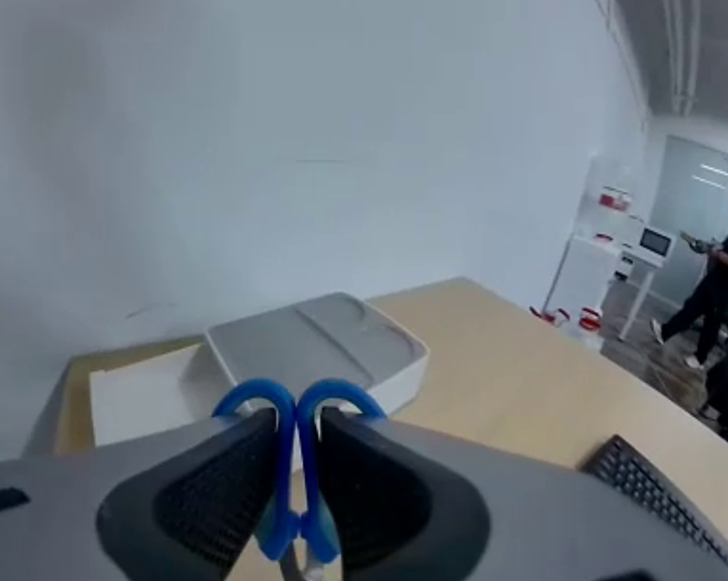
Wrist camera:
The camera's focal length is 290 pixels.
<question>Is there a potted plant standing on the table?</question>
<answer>No, there's no potted plant on the table.</answer>
<question>What's the length of the vector from the grey plastic box near x=321, y=347 to pixel x=363, y=326, in centimetres?</question>
<answer>7.7</answer>
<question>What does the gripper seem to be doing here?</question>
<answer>Reaching toward a box on the table</answer>
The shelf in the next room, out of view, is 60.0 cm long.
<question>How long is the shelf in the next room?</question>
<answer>The shelf in the next room is 60.0 cm long.</answer>
<question>Quick one: pixel x=456, y=210 or pixel x=363, y=326, which is farther out from the camera?</question>
<answer>pixel x=456, y=210</answer>
<question>Between pixel x=317, y=147 and the grey plastic box near x=321, y=347, which is further from where the shot was taken?</question>
<answer>pixel x=317, y=147</answer>
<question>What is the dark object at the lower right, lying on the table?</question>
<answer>A black keyboard</answer>
<question>Which is further off, pixel x=523, y=288 or pixel x=67, y=199?</question>
<answer>pixel x=523, y=288</answer>
